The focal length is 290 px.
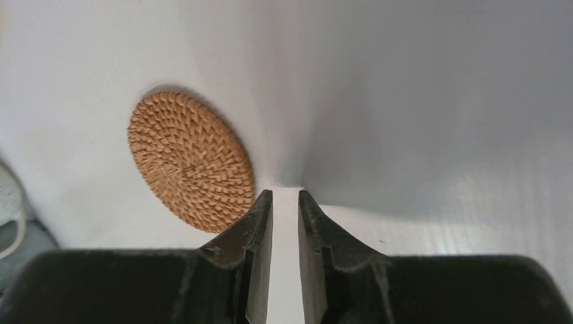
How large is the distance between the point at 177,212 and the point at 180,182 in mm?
33

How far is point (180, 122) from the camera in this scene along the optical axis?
166mm

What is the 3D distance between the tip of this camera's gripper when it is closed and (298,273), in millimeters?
63

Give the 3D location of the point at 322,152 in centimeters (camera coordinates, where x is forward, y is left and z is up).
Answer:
(13.4, -1.5, 0.5)

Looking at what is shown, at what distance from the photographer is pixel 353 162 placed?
129mm

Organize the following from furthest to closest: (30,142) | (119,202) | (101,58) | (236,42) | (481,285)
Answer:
(30,142) > (119,202) > (101,58) > (236,42) > (481,285)

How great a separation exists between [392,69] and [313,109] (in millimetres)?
36

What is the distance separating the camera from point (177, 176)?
7.53 inches

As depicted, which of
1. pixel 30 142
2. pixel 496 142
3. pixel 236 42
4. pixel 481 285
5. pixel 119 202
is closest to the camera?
pixel 481 285

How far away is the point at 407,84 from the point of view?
0.104 meters

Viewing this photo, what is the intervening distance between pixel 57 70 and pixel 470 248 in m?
0.277

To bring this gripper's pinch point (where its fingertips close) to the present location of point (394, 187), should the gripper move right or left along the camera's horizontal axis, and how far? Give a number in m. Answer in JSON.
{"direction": "right", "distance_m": 0.047}

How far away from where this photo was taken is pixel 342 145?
12.8cm

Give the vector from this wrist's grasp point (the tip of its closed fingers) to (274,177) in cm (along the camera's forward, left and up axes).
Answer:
(0.7, 0.6, 0.8)

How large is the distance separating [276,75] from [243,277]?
9.6 centimetres

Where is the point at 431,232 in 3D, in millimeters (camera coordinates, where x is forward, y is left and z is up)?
(127, -62, -31)

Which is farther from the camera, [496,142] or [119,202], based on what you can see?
[119,202]

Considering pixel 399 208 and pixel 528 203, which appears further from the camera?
pixel 399 208

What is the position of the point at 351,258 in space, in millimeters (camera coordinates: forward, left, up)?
(69, -15, -23)

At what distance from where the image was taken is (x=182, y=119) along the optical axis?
164 mm

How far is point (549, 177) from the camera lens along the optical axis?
97mm

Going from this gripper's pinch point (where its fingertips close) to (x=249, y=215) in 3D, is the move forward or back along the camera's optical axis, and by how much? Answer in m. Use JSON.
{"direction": "back", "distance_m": 0.044}

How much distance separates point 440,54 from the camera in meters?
0.095

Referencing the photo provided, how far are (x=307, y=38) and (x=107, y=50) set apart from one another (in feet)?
0.431

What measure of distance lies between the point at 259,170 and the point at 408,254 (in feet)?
0.280

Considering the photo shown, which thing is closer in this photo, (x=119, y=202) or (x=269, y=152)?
(x=269, y=152)

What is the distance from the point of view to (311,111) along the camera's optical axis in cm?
12.7
